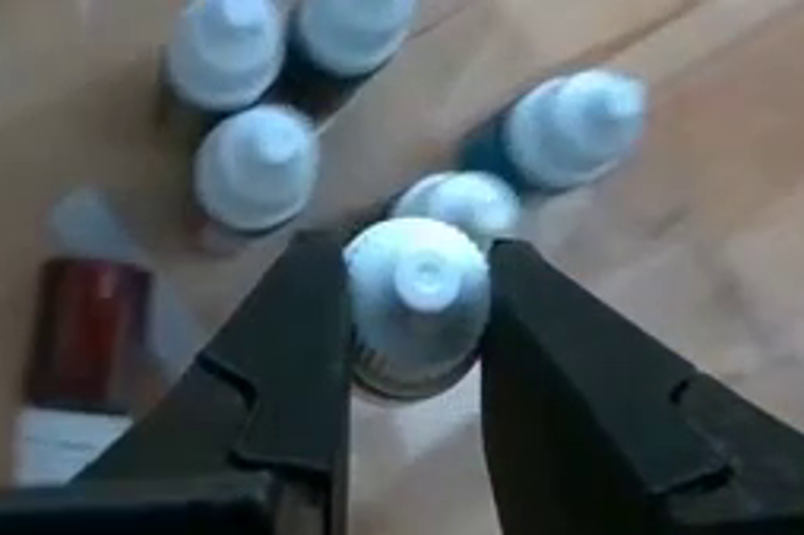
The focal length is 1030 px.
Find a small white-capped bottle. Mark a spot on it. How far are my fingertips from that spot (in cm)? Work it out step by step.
Where the fingertips would meet: pixel (441, 296), depth: about 11.0 cm
Small white-capped bottle: pixel (552, 144), depth: about 16.6 cm
Forward = object depth - fingertip depth = 16.6 - 11.0 = 5.6 cm
Right of the fingertips: about 2.3 cm
Down from the fingertips: about -1.5 cm
Total distance = sqrt(forward^2 + right^2 + down^2) = sqrt(5.6^2 + 2.3^2 + (-1.5)^2) = 6.2 cm
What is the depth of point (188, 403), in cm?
6.9
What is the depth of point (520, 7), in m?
0.215
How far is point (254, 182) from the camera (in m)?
0.150
